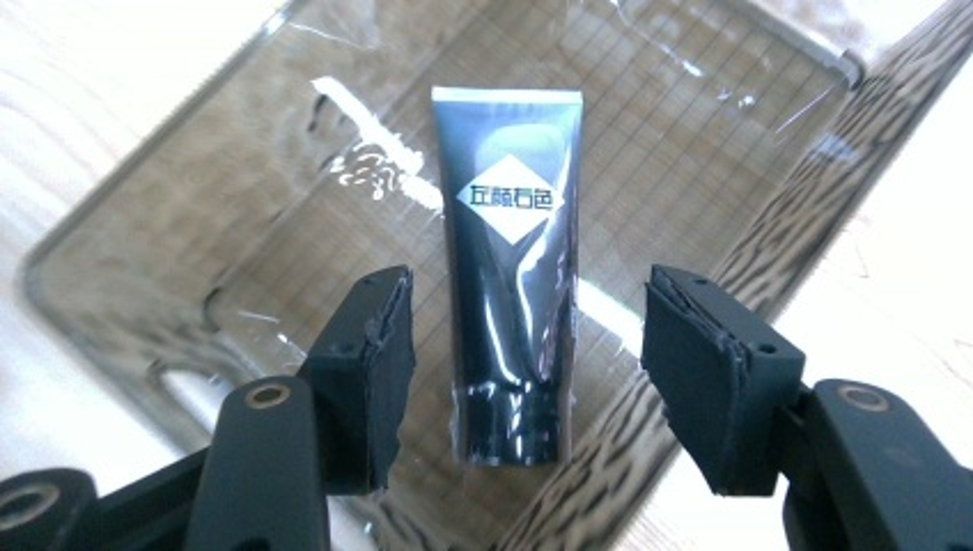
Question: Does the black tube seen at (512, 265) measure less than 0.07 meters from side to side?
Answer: yes

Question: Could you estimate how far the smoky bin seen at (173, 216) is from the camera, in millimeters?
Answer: roughly 156 millimeters

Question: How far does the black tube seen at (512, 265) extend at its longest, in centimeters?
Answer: roughly 13.9 centimeters

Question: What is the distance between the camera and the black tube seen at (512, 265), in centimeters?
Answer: roughly 17.4 centimeters

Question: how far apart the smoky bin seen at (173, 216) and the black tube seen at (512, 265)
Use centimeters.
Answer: roughly 11.0 centimeters

